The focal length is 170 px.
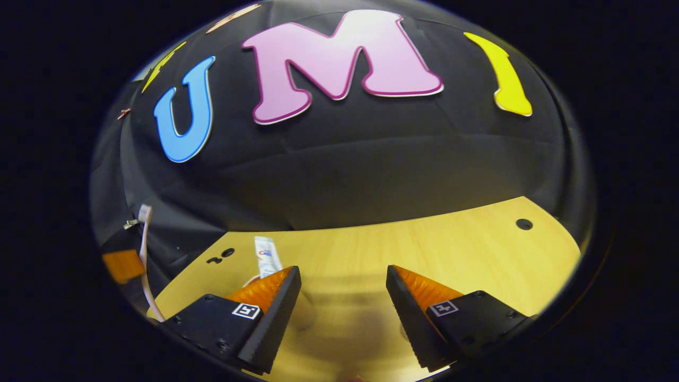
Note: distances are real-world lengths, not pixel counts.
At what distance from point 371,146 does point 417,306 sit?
0.299 meters

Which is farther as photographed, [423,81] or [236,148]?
[236,148]

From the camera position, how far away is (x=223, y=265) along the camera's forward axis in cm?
35.2

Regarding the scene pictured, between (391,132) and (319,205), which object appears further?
(319,205)

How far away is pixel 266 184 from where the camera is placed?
0.379 meters

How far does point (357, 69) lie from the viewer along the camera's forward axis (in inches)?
8.59

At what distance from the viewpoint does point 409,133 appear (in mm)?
287

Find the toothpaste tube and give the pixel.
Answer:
(267, 254)

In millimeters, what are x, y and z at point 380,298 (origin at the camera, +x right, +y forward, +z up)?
(65, 227, -190)

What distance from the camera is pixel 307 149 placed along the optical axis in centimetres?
32.1

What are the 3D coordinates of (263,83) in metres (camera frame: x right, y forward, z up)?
(-0.145, 0.229, 0.241)

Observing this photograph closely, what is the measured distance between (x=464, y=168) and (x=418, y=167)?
0.121 m

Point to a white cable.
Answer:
(144, 249)

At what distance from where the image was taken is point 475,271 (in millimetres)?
202

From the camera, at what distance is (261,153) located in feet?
1.070

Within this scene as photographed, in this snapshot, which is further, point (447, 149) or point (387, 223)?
point (387, 223)

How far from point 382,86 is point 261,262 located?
0.364 m

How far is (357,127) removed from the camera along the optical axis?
289 millimetres

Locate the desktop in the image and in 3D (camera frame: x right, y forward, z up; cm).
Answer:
(451,249), at (22.8, 28.1, -12.5)

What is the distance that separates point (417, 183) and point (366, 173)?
0.119 meters
